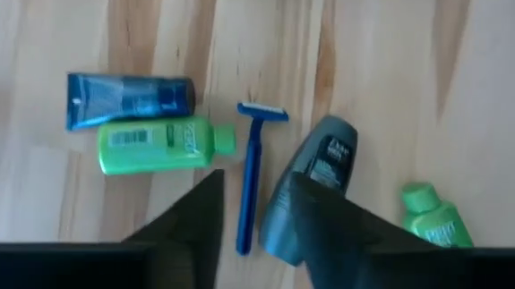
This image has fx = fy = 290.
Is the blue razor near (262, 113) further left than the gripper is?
no
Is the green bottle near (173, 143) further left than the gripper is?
yes
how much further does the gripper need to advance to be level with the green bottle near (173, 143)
10.1 cm
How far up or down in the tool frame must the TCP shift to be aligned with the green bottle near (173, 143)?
2.1 cm down
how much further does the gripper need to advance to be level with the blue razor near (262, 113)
12.4 cm
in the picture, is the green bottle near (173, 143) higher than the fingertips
yes
